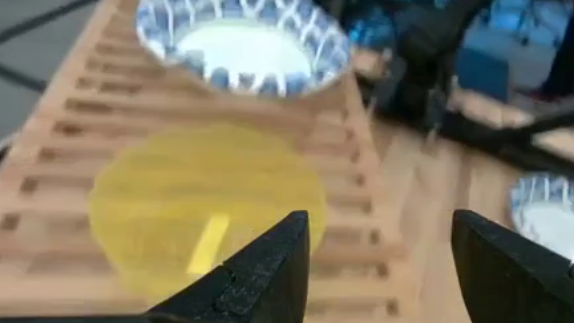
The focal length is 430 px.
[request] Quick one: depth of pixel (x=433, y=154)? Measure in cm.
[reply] 65 cm
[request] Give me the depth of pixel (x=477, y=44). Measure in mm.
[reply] 3169 mm
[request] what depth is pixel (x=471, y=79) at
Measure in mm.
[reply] 2729 mm
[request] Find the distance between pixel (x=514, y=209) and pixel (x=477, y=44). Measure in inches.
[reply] 119 in
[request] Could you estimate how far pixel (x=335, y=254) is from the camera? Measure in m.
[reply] 0.28 m
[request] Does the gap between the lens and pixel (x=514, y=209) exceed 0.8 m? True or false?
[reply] false
